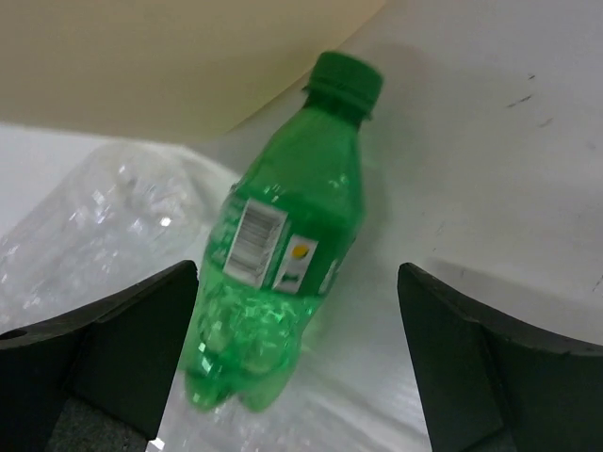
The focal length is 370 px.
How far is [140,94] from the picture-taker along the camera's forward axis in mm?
126

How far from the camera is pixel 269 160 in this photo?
5.72 inches

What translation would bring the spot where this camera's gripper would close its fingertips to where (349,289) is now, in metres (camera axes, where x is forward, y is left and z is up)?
(0.043, -0.026, -0.015)

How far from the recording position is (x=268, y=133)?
0.198 meters

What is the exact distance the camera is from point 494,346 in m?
0.071

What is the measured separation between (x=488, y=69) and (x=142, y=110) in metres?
0.150

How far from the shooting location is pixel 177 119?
0.162m

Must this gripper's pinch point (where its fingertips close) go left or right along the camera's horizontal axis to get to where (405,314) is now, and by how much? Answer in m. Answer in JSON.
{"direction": "right", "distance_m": 0.042}

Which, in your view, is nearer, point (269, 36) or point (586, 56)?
point (269, 36)

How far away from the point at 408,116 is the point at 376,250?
0.068 meters

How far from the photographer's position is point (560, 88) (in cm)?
15.9

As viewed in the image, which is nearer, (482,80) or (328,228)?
(328,228)

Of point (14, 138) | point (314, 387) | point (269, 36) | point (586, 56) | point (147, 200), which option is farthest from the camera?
point (14, 138)

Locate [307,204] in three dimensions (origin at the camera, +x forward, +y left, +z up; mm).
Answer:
(139, 1, 7)

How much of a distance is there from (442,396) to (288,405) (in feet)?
0.422

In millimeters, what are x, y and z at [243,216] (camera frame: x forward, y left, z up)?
(141, 25, 3)

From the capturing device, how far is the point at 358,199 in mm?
156

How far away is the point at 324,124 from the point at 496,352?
0.107 meters

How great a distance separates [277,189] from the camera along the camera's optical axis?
0.139 m

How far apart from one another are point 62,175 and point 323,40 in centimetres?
19.3

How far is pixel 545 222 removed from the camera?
0.538ft

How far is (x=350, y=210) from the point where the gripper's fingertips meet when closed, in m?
0.033

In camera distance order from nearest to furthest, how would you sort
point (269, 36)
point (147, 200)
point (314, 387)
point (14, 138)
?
1. point (269, 36)
2. point (314, 387)
3. point (147, 200)
4. point (14, 138)

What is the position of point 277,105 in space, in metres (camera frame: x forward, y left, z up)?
(0.195, 0.017, 0.062)

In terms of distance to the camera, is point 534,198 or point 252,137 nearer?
point 534,198

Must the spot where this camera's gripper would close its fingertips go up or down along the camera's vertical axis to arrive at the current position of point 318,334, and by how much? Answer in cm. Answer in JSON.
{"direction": "down", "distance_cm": 4.1}

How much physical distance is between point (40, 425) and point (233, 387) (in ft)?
0.337
